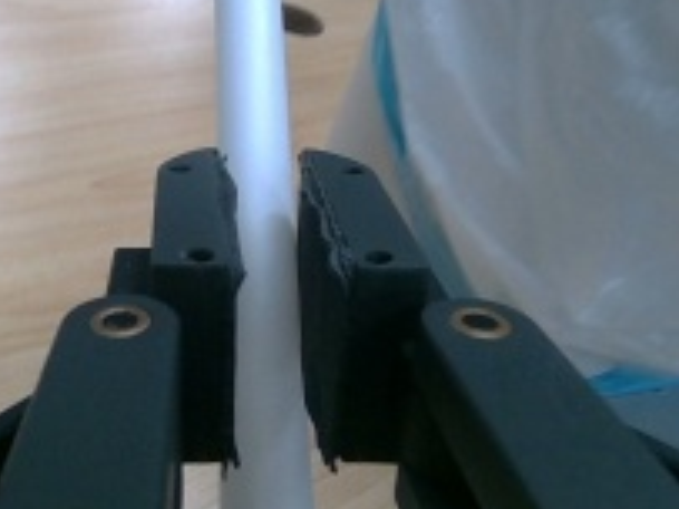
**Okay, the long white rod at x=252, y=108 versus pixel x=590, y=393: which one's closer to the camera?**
Pixel x=590, y=393.

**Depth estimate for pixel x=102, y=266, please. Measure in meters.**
0.300 m or so.

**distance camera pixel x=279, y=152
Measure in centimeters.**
Its depth is about 11.2 cm.

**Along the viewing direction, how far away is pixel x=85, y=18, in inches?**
It's roughly 17.3 in from the lens.

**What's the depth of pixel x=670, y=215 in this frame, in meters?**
Roughly 0.211 m from the viewpoint.

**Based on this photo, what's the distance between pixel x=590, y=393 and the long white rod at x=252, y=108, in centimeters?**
They're about 6.6 cm apart.

